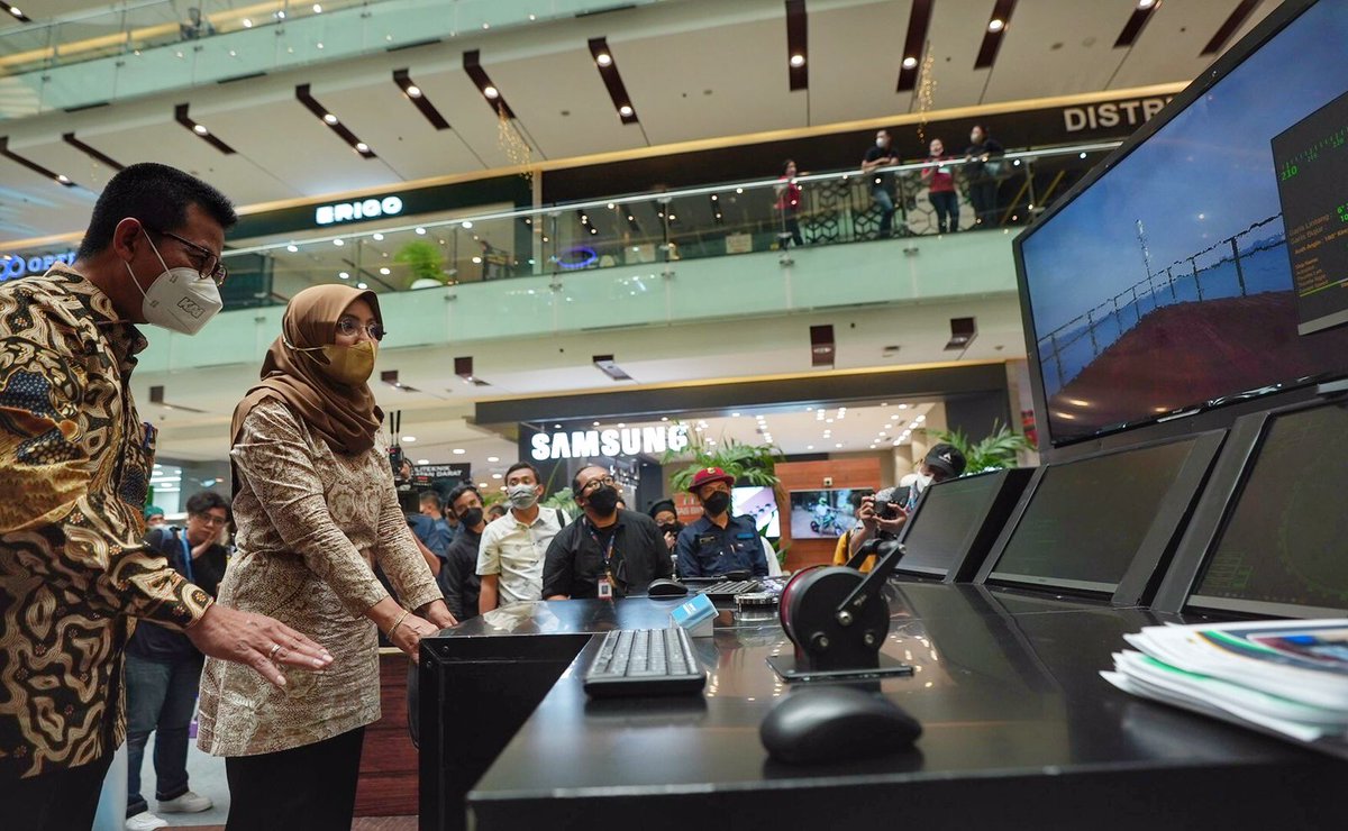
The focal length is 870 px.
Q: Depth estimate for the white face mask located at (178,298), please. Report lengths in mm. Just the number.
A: 1388
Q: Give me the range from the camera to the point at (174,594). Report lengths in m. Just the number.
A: 1.112
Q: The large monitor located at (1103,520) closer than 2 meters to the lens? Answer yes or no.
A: yes
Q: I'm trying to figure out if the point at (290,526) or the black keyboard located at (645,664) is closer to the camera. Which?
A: black keyboard located at (645,664)
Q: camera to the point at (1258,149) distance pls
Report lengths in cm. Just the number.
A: 132.8
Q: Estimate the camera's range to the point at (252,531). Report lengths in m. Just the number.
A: 1.476
